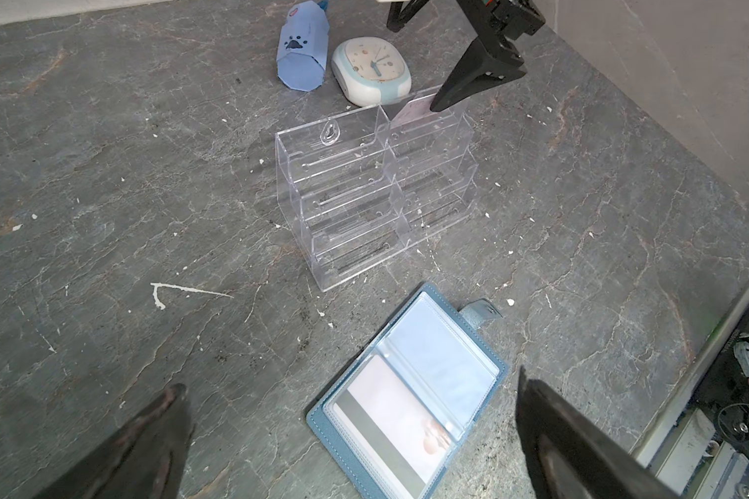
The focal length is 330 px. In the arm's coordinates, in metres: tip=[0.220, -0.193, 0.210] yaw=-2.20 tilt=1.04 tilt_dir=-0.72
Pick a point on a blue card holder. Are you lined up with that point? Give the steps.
Blue card holder: pixel (393, 419)
Where the gripper would land if lowered straight down: (313, 431)
Error right in the picture: about 0.063 m
Error up in the picture: about 0.007 m
Picture right, in the arm's axes = (cos(yaw), sin(yaw)) = (cos(-2.20), sin(-2.20)) = (-0.589, -0.808)
Picture up, in the arm's axes = (-sin(yaw), cos(yaw)) = (0.808, -0.589)
Move = error right * picture right + error up * picture up = 0.063 * (-0.589, -0.808) + 0.007 * (0.808, -0.589) = (-0.031, -0.055) m
Target = tip + move = (0.220, -0.193) + (-0.031, -0.055) = (0.189, -0.248) m
Distance to move = sqrt((-0.031)^2 + (-0.055)^2) = 0.063 m
Lined up (within 0.02 m)? 0.063 >= 0.02, so no
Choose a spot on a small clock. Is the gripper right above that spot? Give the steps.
Small clock: pixel (370, 68)
Where the gripper would land if lowered straight down: (313, 431)
Error right in the picture: about 0.047 m
Error up in the picture: about 0.381 m
Picture right, in the arm's axes = (cos(yaw), sin(yaw)) = (cos(-2.20), sin(-2.20)) = (-0.589, -0.808)
Picture up, in the arm's axes = (-sin(yaw), cos(yaw)) = (0.808, -0.589)
Move = error right * picture right + error up * picture up = 0.047 * (-0.589, -0.808) + 0.381 * (0.808, -0.589) = (0.280, -0.262) m
Target = tip + move = (0.220, -0.193) + (0.280, -0.262) = (0.500, -0.455) m
Distance to move = sqrt(0.280^2 + (-0.262)^2) = 0.383 m
Lined up (within 0.02 m)? 0.383 >= 0.02, so no
